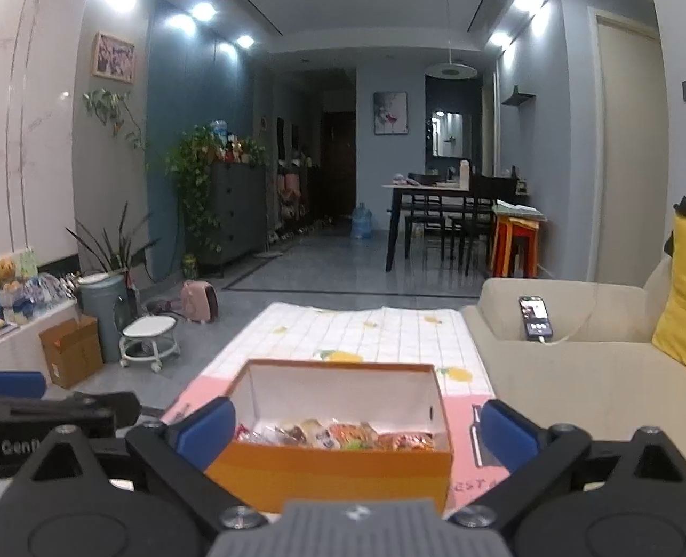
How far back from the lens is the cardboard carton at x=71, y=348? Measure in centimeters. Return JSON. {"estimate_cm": 145.8}
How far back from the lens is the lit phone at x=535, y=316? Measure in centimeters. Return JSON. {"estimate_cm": 100.0}
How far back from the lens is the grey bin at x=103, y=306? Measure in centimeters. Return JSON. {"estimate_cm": 163.1}
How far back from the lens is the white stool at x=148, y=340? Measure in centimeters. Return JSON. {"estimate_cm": 160.6}
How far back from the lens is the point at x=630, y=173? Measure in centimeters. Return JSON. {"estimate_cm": 213.0}
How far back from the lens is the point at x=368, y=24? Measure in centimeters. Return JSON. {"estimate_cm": 387.3}
